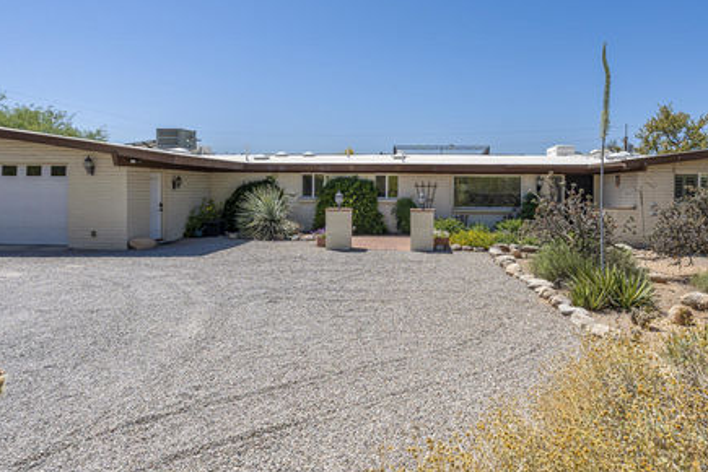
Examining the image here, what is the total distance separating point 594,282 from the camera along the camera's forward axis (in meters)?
6.83

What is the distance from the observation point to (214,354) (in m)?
5.32

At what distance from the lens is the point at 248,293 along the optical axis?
8.15m

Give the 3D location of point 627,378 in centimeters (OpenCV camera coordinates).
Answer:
(176, 91, 282)

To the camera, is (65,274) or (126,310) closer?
(126,310)

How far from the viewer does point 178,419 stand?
12.8ft

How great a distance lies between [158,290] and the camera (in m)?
8.50

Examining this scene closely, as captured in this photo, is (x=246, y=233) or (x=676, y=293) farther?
(x=246, y=233)

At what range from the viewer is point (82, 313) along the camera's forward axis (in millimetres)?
7124

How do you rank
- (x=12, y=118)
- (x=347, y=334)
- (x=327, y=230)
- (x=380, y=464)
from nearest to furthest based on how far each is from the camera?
1. (x=380, y=464)
2. (x=347, y=334)
3. (x=327, y=230)
4. (x=12, y=118)

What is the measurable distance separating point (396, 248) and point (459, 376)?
9.14 metres

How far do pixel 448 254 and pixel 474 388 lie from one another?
28.0 ft

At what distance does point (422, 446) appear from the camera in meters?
3.23

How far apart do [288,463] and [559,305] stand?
5019 mm

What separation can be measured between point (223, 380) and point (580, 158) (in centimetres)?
1677

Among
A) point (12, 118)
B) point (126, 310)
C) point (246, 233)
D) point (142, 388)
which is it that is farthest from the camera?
point (12, 118)

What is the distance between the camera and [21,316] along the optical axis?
700 cm

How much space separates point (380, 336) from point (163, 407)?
98.7 inches

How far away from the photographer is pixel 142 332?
616cm

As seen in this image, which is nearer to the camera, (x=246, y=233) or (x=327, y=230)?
(x=327, y=230)

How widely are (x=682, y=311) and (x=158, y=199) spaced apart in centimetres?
1409

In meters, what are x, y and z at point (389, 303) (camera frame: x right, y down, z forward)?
(0.61, 1.05, 7.34)

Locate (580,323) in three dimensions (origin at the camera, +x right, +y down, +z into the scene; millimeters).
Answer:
(3005, 1148, 5838)
